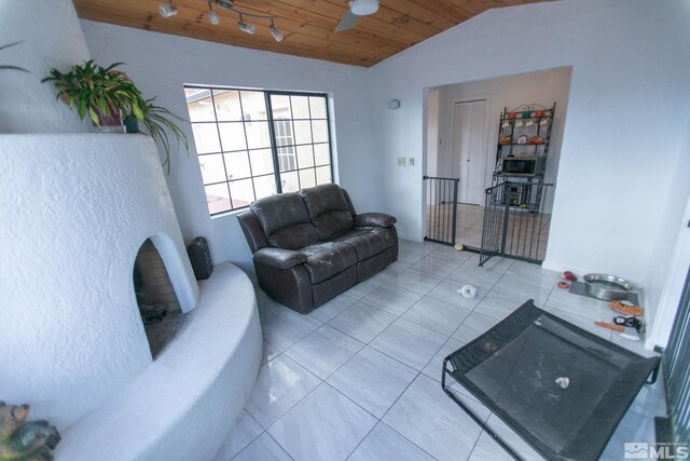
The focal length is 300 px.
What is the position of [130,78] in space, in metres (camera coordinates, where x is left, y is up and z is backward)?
(1.76, 1.25, -2.46)

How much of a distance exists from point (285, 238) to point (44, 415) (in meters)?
2.20

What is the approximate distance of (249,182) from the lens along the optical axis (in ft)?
11.7

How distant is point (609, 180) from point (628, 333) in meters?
1.47

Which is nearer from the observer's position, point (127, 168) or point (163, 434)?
point (163, 434)

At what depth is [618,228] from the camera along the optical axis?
300cm

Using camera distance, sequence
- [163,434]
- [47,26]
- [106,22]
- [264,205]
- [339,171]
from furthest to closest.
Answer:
[339,171], [264,205], [106,22], [47,26], [163,434]

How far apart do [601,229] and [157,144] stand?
14.5ft

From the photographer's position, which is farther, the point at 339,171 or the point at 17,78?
the point at 339,171

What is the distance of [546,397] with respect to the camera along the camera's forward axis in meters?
1.61

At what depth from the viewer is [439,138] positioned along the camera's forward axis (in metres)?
6.18

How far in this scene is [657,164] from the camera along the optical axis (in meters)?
2.71

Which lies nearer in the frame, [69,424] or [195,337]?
[69,424]

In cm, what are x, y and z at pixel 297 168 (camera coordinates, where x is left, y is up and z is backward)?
(65, 83, -404)

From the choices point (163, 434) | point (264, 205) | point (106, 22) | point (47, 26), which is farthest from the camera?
point (264, 205)

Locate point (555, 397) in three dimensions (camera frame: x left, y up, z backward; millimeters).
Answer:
(-1132, -897, -1605)

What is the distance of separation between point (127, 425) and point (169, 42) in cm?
287

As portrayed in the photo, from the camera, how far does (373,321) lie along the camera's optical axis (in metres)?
2.77

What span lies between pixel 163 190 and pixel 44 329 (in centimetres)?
104

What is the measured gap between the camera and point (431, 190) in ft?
21.4

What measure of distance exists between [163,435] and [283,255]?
161 cm

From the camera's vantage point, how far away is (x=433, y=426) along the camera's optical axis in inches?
68.7

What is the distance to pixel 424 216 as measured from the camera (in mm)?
4613
